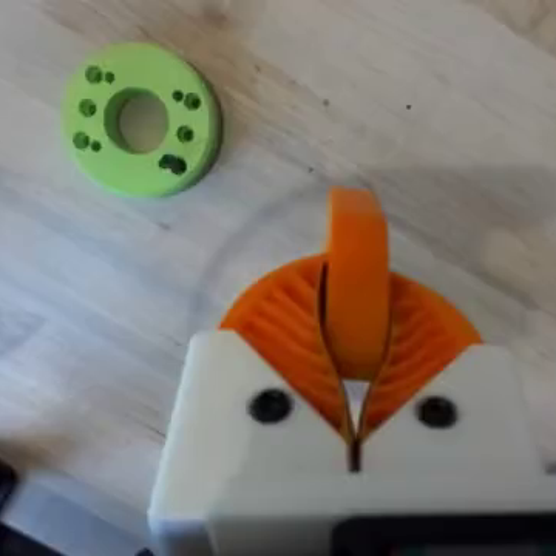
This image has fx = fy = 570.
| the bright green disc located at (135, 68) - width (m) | 0.090 |
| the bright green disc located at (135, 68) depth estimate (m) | 0.320 |
